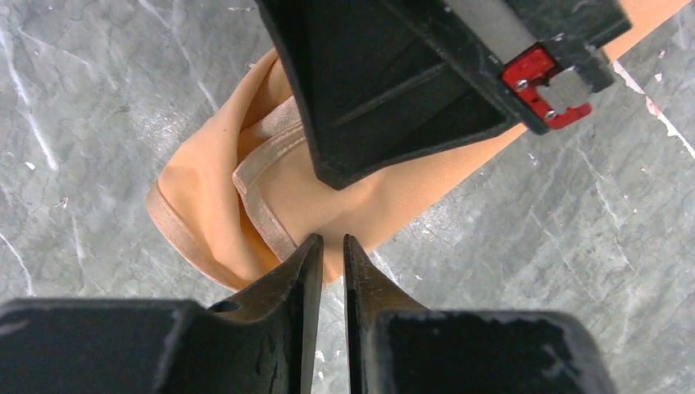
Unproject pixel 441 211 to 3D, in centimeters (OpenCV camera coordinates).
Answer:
(4.4, 0.6, 16.4)

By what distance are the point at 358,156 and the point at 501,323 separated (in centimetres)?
9.4

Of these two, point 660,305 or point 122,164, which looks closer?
point 122,164

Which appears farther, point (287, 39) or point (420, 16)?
point (287, 39)

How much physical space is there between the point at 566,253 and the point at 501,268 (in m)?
0.032

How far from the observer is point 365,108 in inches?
3.96

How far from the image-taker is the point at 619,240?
0.553ft

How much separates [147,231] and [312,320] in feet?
0.326

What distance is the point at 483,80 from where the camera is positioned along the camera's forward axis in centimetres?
6.6

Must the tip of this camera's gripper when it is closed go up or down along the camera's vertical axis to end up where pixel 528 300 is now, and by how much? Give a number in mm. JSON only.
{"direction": "down", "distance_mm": 34}

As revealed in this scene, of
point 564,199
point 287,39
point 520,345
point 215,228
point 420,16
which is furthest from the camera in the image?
point 564,199

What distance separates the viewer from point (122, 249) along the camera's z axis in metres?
0.169

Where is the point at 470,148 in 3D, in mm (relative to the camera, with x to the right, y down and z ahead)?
(49, -20, 142)

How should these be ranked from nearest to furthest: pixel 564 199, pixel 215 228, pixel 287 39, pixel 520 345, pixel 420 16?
pixel 520 345 → pixel 420 16 → pixel 287 39 → pixel 215 228 → pixel 564 199

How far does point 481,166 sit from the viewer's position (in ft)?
0.519

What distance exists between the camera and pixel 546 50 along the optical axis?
0.192 feet

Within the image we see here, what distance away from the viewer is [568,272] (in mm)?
174

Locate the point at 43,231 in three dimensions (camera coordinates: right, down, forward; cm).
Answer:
(-14.4, 1.5, 16.6)

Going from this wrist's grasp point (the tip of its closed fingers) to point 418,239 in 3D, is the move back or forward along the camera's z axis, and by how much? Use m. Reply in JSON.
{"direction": "forward", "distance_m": 0.019}

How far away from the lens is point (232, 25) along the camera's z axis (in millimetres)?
141

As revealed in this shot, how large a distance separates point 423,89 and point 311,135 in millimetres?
43

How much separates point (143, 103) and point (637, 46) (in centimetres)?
20.7

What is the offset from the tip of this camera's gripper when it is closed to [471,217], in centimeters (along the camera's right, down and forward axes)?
(6.4, -0.9, 1.6)

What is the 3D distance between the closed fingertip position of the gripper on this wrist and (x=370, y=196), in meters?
0.024

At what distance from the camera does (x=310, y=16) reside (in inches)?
3.24

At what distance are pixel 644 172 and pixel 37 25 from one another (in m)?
0.266
